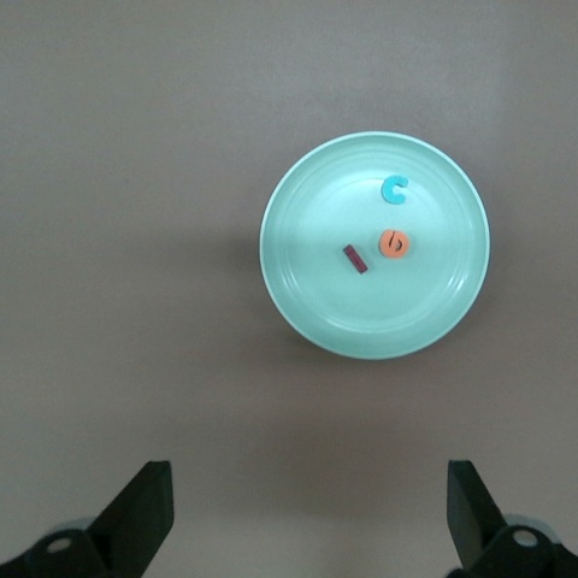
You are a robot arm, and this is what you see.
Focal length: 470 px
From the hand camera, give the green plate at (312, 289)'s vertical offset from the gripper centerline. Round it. Up by 4 cm.
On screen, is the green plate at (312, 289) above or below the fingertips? Above.
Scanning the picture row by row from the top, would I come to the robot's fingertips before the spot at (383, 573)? Yes.
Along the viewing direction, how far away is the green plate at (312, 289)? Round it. 43 cm.
